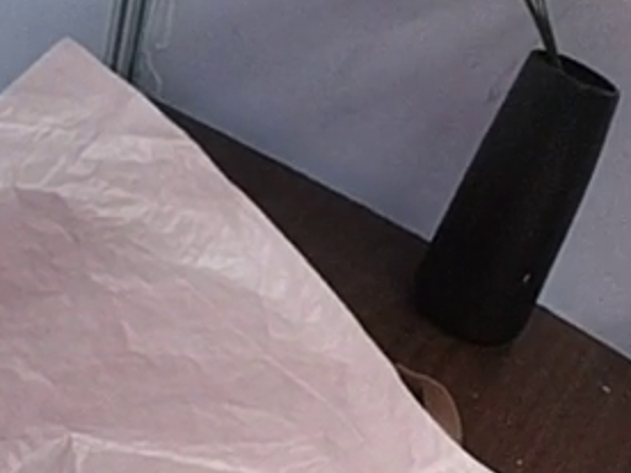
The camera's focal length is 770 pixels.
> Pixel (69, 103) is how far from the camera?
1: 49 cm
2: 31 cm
2
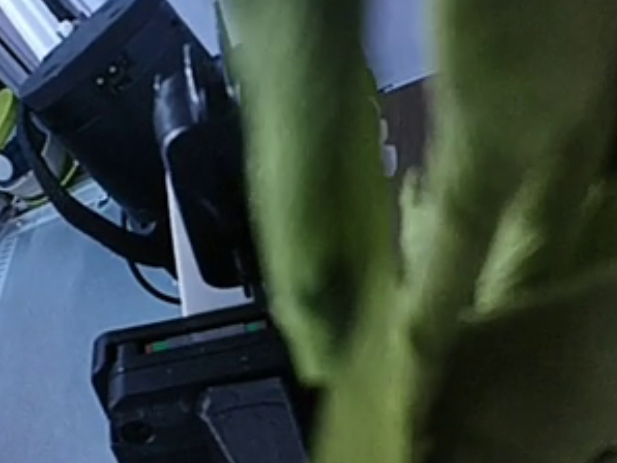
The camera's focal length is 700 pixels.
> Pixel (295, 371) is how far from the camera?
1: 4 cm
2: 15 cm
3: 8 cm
2
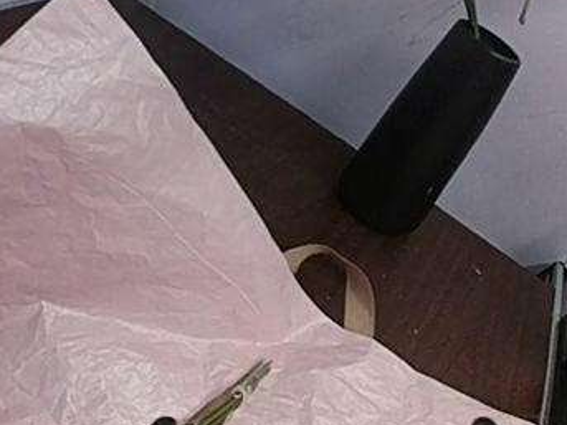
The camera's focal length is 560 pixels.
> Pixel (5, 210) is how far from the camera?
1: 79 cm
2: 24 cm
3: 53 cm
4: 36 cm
2
